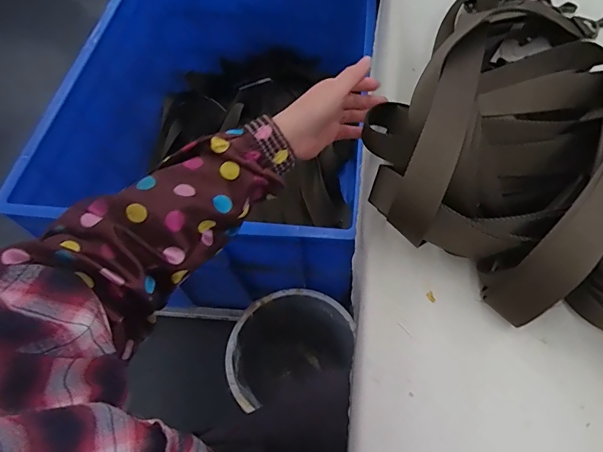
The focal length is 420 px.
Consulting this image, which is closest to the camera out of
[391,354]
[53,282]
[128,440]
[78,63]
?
[128,440]

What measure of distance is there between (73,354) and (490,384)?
12.43 inches

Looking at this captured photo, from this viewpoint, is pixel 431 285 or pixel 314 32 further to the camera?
pixel 314 32

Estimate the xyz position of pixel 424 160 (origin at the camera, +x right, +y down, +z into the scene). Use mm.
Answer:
(101, -53, 333)

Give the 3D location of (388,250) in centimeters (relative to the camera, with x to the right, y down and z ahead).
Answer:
(8.7, 2.4, 40.3)

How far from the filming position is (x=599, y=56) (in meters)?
0.416

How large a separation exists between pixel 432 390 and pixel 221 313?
80.5 cm

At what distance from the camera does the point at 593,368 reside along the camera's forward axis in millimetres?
342

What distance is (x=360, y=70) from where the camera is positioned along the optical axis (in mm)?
421

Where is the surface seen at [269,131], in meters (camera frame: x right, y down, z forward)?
(-0.028, -0.089, 0.395)

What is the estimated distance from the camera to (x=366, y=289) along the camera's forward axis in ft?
1.280

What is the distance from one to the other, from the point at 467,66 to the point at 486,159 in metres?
0.103

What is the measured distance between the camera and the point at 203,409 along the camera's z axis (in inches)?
43.14

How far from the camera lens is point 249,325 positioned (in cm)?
87.5

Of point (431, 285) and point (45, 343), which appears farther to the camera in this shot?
point (431, 285)

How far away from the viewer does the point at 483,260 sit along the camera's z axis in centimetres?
35.5

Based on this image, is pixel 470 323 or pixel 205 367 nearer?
pixel 470 323

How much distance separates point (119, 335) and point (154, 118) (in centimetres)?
103.7

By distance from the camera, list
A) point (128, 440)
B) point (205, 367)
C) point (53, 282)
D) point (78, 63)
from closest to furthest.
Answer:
point (128, 440), point (53, 282), point (78, 63), point (205, 367)

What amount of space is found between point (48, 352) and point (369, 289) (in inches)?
9.80

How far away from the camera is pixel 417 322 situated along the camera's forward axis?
1.220 ft

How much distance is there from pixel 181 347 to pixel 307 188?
50.3 cm

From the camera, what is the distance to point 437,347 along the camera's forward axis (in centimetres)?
36.1
